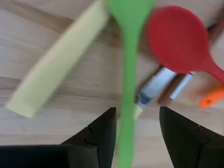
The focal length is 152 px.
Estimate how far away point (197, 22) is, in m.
0.11
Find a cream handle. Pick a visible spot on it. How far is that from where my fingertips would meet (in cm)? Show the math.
Where the fingertips would meet: pixel (137, 111), depth: about 11.0 cm
Cream handle: pixel (57, 61), depth: about 9.6 cm
Forward = object depth - fingertip depth = 9.6 - 11.0 = -1.4 cm
Right of the fingertips: about -5.2 cm
Down from the fingertips: about -3.4 cm
Straight-line distance = sqrt(forward^2 + right^2 + down^2) = sqrt((-1.4)^2 + (-5.2)^2 + (-3.4)^2) = 6.4 cm
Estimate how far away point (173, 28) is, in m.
0.11
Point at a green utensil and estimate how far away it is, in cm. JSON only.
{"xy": [129, 70], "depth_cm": 11.0}
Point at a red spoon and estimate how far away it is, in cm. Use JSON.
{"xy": [178, 39], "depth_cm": 11.1}
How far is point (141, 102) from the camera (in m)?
0.14
